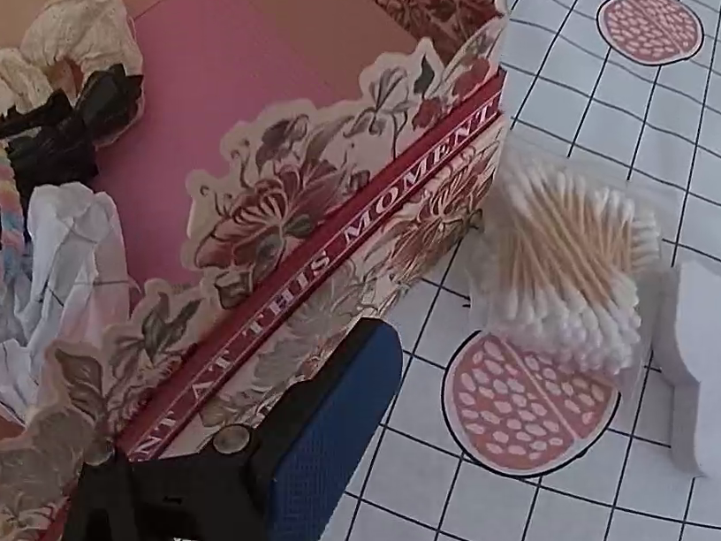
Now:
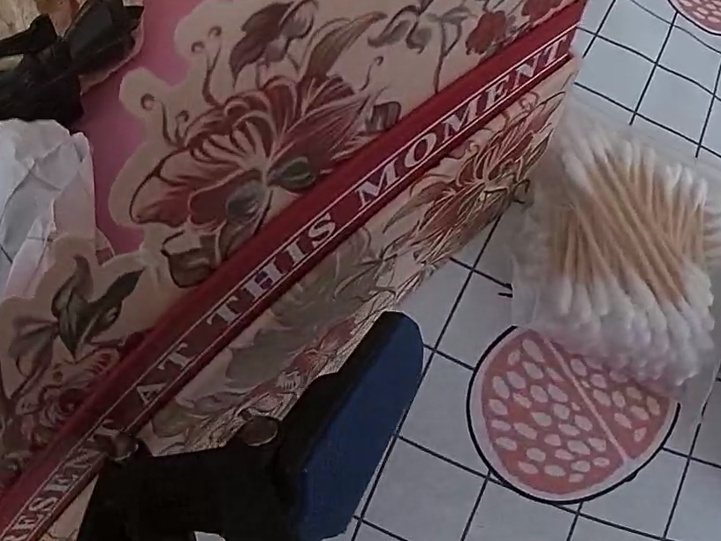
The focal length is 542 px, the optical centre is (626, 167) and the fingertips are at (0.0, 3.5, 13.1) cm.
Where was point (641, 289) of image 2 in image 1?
[574, 295]
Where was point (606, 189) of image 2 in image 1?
[544, 214]
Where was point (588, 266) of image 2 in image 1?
[531, 278]
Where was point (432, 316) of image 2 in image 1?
[409, 326]
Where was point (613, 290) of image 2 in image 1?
[551, 297]
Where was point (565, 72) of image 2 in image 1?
[496, 127]
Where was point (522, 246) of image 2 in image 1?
[477, 265]
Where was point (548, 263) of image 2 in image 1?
[498, 278]
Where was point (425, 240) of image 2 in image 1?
[397, 265]
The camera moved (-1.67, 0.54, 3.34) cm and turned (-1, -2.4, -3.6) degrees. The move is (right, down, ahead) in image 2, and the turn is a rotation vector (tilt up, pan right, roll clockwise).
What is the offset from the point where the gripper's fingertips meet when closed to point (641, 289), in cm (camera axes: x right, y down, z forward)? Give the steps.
Same point in image 1: (574, 295)
Lens distortion: small
With the camera's turn undone = (574, 295) rotated by (1, 2.4, 3.6) degrees = (589, 282)
Disparity in x = 589 - 641 = -52 px
Pixels from centre = 589 - 626 = -37 px
Depth = (focal length · move right - pixels from centre · move ahead) / disparity = (542 · (-1.67) - (-37) · 3.34) / (-52) = (-905.14 - (-123.58)) / (-52) = -781.56 / (-52) = 15.0 cm
Right of the camera = (x - centre x) · depth / focal length = (641 - 626) · 15.0 / 542 = 0.4 cm
Down from the camera = (y - centre y) · depth / focal length = (289 - 167) · 15.0 / 542 = 3.4 cm
Offset = (right, down, depth) - fingertips = (0.4, 3.4, 15.0) - (0.0, 3.5, 13.1) = (0.4, -0.1, 1.9) cm
Between the fingers? no
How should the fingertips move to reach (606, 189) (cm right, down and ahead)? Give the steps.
Same point in image 1: (544, 214)
Lens distortion: small
With the camera's turn undone = (544, 214) rotated by (1, 2.4, 3.6) degrees = (565, 200)
Disparity in x = 565 - 606 = -41 px
Pixels from centre = 565 - 626 = -61 px
Depth = (focal length · move right - pixels from centre · move ahead) / disparity = (542 · (-1.67) - (-61) · 3.34) / (-41) = (-905.14 - (-203.74)) / (-41) = -701.4 / (-41) = 17.1 cm
Right of the camera = (x - centre x) · depth / focal length = (606 - 626) · 17.1 / 542 = -0.6 cm
Down from the camera = (y - centre y) · depth / focal length = (189 - 167) · 17.1 / 542 = 0.7 cm
Offset = (right, down, depth) - fingertips = (-0.6, 0.7, 17.1) - (0.0, 3.5, 13.1) = (-0.6, -2.8, 4.0) cm
Between the fingers? no
